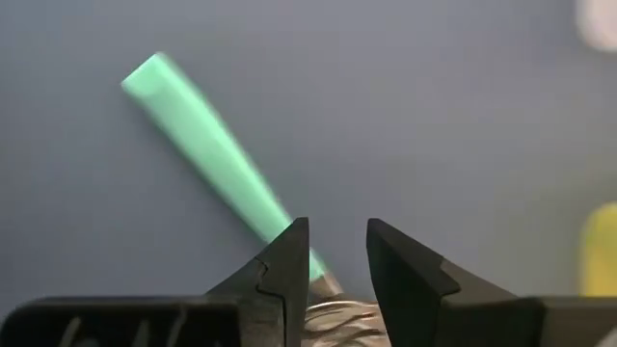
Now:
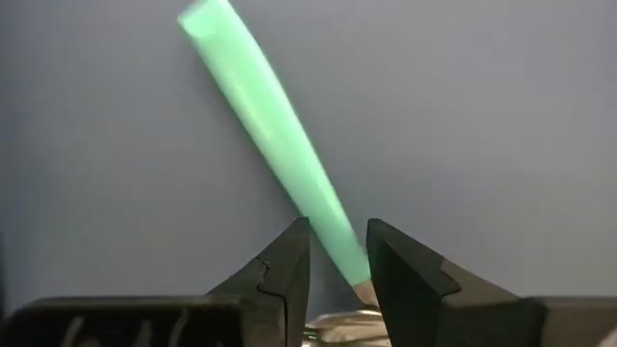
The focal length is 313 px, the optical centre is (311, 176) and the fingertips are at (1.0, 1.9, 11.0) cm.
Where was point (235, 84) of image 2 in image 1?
[179, 128]
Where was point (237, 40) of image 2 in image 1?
[179, 91]
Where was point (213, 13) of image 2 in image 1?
[154, 72]
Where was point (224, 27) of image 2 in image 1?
[165, 82]
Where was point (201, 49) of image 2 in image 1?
[145, 104]
